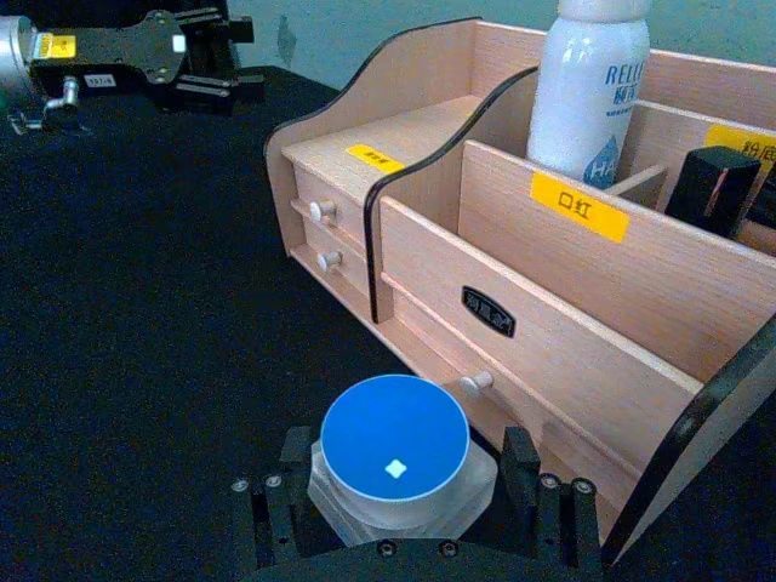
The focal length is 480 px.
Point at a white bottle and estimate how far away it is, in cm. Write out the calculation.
Location: (597, 49)
Opposite edges: (539, 73), (637, 97)
Apparent span = √((637 − 539)² + (97 − 73)²) = 101 px
Real span ≈ 4.3 cm
Depth = focal length × real span ÷ apparent span = 480 × 4.3 ÷ 101 = 20.4 cm
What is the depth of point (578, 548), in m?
0.12
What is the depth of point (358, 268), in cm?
30.5
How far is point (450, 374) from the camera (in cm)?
25.6
